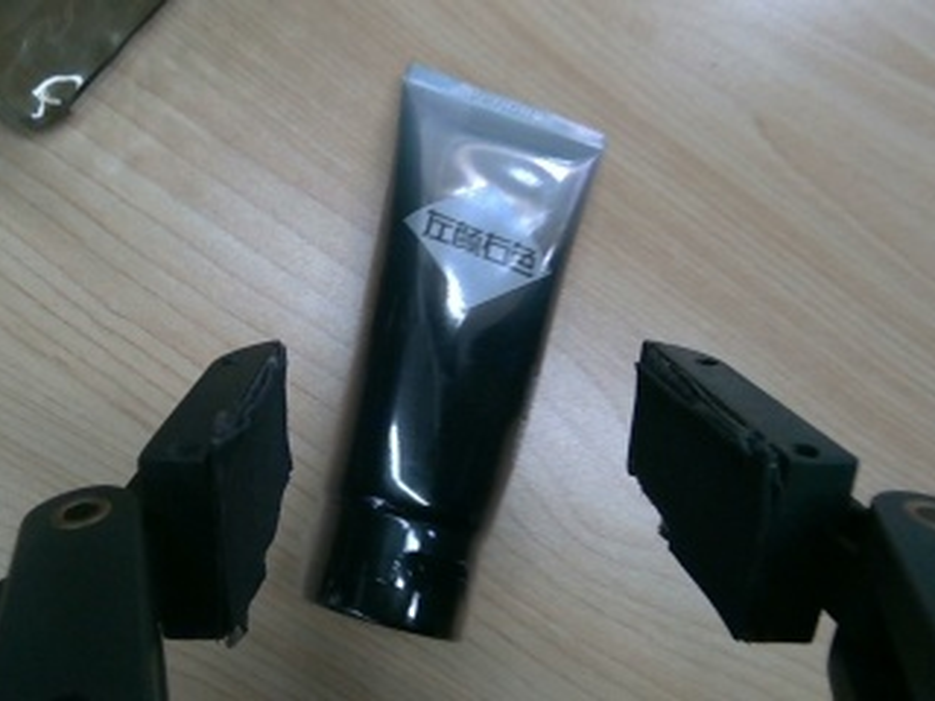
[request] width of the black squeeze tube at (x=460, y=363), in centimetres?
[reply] The breadth of the black squeeze tube at (x=460, y=363) is about 3.9 centimetres.
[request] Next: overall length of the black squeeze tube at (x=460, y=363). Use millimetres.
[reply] The length of the black squeeze tube at (x=460, y=363) is about 139 millimetres.
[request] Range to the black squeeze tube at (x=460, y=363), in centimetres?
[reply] Relative to the camera, the black squeeze tube at (x=460, y=363) sits at a depth of 14.6 centimetres.
